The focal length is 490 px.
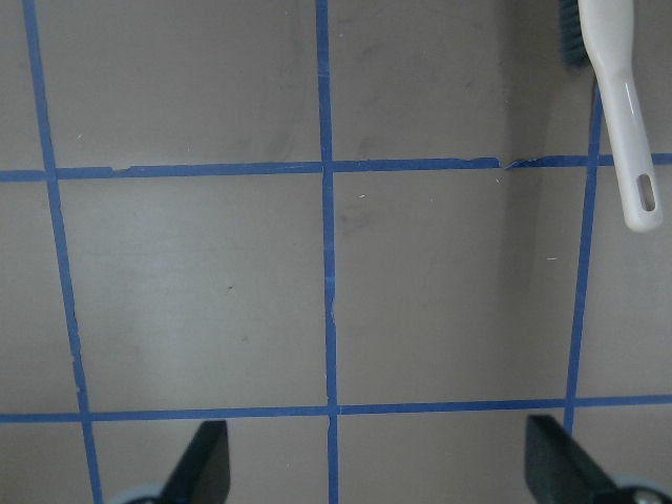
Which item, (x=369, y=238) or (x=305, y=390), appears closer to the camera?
(x=369, y=238)

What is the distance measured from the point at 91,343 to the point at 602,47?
504mm

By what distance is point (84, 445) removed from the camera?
492 millimetres

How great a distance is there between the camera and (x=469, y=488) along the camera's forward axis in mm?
508

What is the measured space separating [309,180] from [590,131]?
250 mm

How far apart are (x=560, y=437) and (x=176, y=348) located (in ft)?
1.324

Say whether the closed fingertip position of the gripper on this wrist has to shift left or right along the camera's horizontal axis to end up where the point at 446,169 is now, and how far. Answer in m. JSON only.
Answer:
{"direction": "right", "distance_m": 0.085}

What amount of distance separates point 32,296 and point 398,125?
1.222 feet

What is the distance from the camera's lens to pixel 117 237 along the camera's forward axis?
443 mm

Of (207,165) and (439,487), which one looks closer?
(207,165)

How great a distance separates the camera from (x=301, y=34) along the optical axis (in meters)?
0.405

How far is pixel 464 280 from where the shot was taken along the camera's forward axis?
45.6cm

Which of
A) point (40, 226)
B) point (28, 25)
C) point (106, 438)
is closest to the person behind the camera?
point (28, 25)

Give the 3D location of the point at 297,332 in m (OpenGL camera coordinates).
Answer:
(-0.038, -0.075, -0.466)

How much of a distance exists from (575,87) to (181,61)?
336 mm

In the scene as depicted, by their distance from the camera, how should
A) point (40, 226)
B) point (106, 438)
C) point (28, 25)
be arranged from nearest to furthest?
point (28, 25), point (40, 226), point (106, 438)

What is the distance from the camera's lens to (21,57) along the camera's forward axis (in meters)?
0.407

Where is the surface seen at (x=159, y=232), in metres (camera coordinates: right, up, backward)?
(-0.162, 0.019, -0.443)

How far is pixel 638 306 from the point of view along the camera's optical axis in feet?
1.520

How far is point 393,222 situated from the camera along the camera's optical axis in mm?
443

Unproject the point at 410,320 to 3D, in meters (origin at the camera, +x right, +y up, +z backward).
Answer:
(0.069, -0.064, -0.465)

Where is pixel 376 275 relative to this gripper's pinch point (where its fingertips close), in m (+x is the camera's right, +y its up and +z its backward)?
(0.024, 0.037, -0.294)

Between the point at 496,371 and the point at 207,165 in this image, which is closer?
the point at 207,165

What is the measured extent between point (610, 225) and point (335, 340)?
27.6 centimetres

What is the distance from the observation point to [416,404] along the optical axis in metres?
0.485

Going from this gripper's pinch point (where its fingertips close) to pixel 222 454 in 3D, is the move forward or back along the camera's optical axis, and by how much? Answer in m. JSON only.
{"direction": "back", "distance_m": 0.022}

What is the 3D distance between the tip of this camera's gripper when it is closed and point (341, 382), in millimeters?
326
